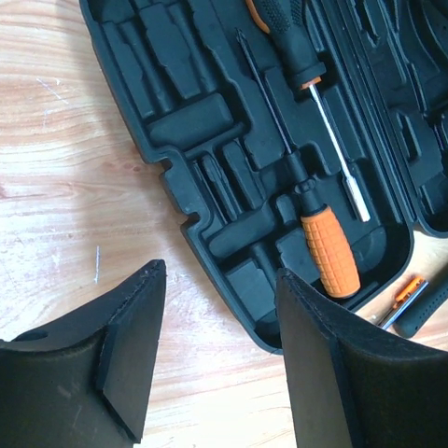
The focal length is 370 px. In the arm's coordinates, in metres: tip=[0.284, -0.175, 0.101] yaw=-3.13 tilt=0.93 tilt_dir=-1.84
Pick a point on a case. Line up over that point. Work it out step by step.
Case: pixel (400, 88)
Going straight down, the gripper lands at: (172, 255)
Gap right in the image ≈ 0.174 m
Gap up in the image ≈ 0.130 m
Image right, in the arm's axes = (cos(yaw), sin(yaw)) = (cos(-3.13), sin(-3.13)) = (-1.000, -0.012)
Image up, in the arm's axes = (-sin(yaw), cos(yaw)) = (0.012, -1.000)
Move = gap right × image right + gap up × image up = 0.174 × (-1.000, -0.012) + 0.130 × (0.012, -1.000) = (-0.172, -0.132) m
Target = tip + move = (0.284, -0.175) + (-0.172, -0.132) = (0.112, -0.307) m
Length of the move = √((-0.172)² + (-0.132)²) = 0.217 m
Lined up to begin with (within 0.02 m)? 0.217 ≥ 0.02, so no
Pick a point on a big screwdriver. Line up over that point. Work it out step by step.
Big screwdriver: pixel (278, 18)
Going straight down, the gripper lands at: (172, 255)
Gap right in the image ≈ 0.053 m
Gap up in the image ≈ 0.144 m
Image right, in the arm's axes = (cos(yaw), sin(yaw)) = (cos(-3.13), sin(-3.13)) = (-1.000, -0.012)
Image up, in the arm's axes = (-sin(yaw), cos(yaw)) = (0.012, -1.000)
Move = gap right × image right + gap up × image up = 0.053 × (-1.000, -0.012) + 0.144 × (0.012, -1.000) = (-0.051, -0.145) m
Target = tip + move = (0.284, -0.175) + (-0.051, -0.145) = (0.233, -0.320) m
Length of the move = √((-0.051)² + (-0.145)²) = 0.154 m
Lined up to begin with (within 0.02 m)? 0.154 ≥ 0.02, so no
